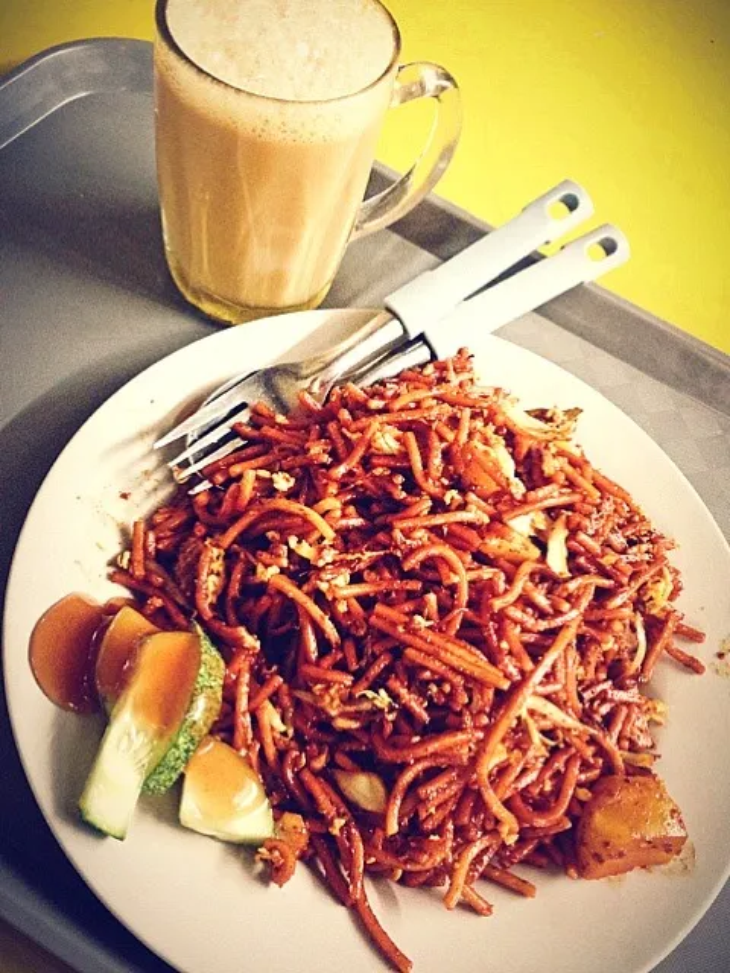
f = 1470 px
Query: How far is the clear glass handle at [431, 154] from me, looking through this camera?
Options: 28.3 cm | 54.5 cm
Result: 54.5 cm
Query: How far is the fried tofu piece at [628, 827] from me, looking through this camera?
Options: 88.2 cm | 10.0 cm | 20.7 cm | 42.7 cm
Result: 42.7 cm
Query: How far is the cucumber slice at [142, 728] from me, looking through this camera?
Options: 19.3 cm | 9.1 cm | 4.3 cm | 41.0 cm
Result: 41.0 cm
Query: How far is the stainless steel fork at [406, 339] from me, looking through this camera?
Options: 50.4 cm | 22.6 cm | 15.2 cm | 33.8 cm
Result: 50.4 cm
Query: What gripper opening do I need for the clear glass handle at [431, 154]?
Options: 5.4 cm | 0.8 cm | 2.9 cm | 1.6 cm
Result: 2.9 cm
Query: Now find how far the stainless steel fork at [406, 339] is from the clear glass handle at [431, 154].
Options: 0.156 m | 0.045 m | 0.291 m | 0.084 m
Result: 0.084 m
